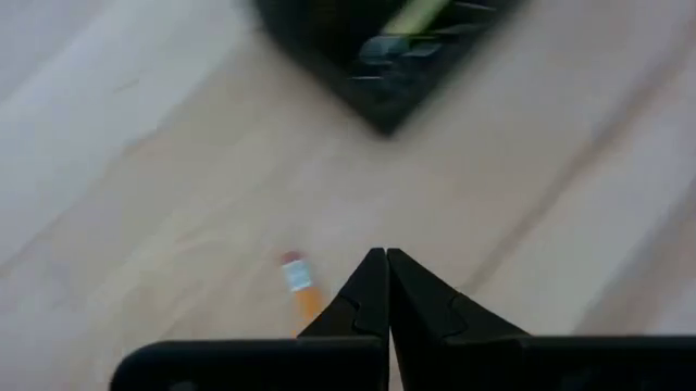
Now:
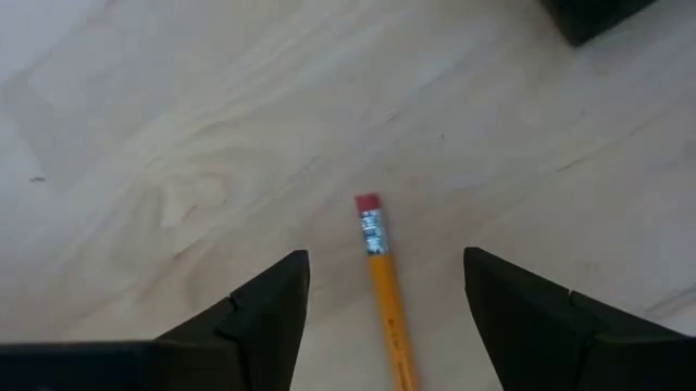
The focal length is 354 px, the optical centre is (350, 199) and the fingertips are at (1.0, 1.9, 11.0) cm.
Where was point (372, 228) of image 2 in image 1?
[299, 272]
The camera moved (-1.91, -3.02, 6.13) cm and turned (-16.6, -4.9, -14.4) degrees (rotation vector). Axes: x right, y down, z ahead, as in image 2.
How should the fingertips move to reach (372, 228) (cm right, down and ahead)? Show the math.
Same point in image 1: (299, 272)
Lens distortion: small
With the camera's turn undone = (299, 272) rotated by (16.6, 4.9, 14.4) degrees = (327, 158)
Parallax in y = 158 - 228 = -70 px
Pixels from centre = 158 - 199 = -41 px
Depth = (focal length * move down - pixels from centre * move ahead) / parallax = (354 * (-3.02) - (-41) * 6.13) / (-70) = (-1069.08 - (-251.33)) / (-70) = -817.75 / (-70) = 11.7 cm
Right of the camera = (x - centre x) * depth / focal length = (372 - 350) * 11.7 / 354 = 0.7 cm
Down from the camera = (y - centre y) * depth / focal length = (228 - 199) * 11.7 / 354 = 1.0 cm
Offset = (right, down, depth) - fingertips = (0.7, 1.0, 11.7) - (1.0, 1.9, 11.0) = (-0.3, -0.9, 0.7) cm
Between the fingers? maybe
